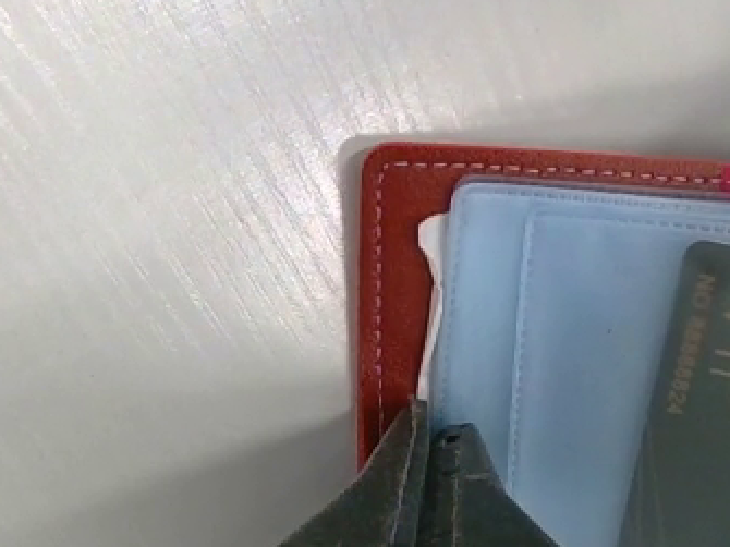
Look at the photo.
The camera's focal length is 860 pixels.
camera depth of pixel x=234, y=545 - 14.4 centimeters
pixel x=676, y=284 depth estimate - 14.0 centimeters
pixel x=602, y=134 z distance from camera - 15.5 centimeters
depth reading for pixel x=151, y=59 - 12.5 centimeters
pixel x=619, y=312 observed depth - 14.1 centimeters
